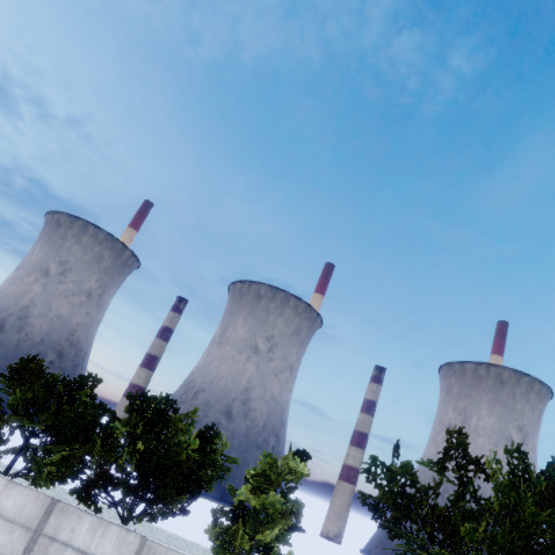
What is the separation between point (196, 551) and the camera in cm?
3138

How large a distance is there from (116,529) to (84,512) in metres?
1.07

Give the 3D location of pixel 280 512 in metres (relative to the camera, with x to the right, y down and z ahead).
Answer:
(0.17, 9.31, 16.56)

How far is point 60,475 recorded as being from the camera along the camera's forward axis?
53.6 ft

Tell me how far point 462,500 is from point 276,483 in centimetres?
860

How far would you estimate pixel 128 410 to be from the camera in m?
18.7

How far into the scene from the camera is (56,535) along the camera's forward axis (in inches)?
487

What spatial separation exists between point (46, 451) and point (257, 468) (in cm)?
826

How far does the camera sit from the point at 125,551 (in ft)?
39.8

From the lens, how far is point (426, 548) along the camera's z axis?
16.0 meters

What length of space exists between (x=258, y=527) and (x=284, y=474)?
6.82ft

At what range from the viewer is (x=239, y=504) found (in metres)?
17.4

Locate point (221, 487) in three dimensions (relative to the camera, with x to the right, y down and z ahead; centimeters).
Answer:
(-942, 3727, 7473)

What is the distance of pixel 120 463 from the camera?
18.9 m

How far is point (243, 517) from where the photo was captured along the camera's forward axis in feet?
59.0

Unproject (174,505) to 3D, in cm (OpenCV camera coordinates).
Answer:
(-391, 891, 1658)

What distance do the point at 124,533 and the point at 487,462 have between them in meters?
12.5

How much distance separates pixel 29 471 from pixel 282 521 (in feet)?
34.4
